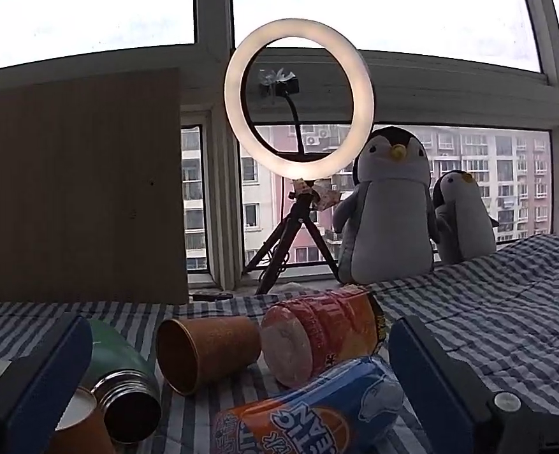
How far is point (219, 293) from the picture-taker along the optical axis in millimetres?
674

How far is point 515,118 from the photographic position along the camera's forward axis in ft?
2.630

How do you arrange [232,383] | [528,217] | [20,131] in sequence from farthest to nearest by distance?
[528,217]
[20,131]
[232,383]

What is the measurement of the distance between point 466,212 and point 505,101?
0.309 metres

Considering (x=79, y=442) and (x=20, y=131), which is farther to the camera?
(x=20, y=131)

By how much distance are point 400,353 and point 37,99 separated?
0.723 metres

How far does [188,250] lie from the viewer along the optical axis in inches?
29.17

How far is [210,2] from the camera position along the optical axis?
0.661m

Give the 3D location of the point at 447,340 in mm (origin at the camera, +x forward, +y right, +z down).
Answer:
(417, 198, 132)

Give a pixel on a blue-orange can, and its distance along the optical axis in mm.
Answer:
(306,433), 200 mm

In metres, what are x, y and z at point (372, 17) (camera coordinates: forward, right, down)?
(0.759, 0.215, -0.453)

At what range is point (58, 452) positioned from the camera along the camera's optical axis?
0.441 feet

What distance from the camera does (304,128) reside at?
67.8 cm

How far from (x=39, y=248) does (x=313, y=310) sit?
1.665 feet

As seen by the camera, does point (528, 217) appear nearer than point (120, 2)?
No

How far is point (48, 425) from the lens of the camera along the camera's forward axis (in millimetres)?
73

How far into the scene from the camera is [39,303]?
0.544 metres

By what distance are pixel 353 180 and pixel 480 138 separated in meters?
0.377
